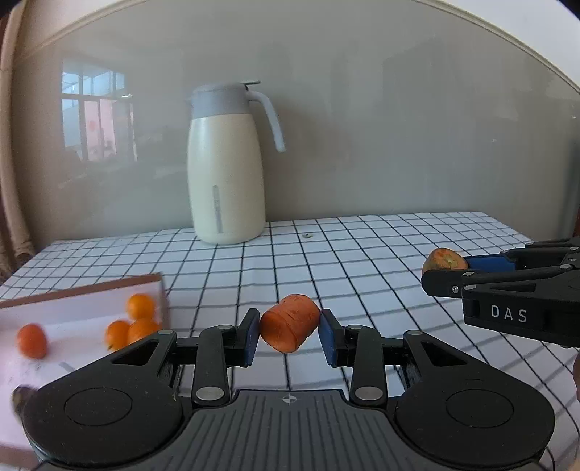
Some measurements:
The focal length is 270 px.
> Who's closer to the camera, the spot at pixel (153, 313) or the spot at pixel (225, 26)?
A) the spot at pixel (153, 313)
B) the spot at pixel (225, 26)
A) the spot at pixel (153, 313)
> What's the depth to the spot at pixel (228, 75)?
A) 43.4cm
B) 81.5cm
A) 43.4cm
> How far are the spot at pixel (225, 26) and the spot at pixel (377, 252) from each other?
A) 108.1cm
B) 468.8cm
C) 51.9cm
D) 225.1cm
C) 51.9cm
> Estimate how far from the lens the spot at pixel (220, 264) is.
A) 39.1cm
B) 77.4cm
A) 39.1cm
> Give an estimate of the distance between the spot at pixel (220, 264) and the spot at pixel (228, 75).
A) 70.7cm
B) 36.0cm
B) 36.0cm
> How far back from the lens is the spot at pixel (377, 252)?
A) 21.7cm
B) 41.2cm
B) 41.2cm
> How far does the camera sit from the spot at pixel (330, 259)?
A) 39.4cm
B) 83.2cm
A) 39.4cm
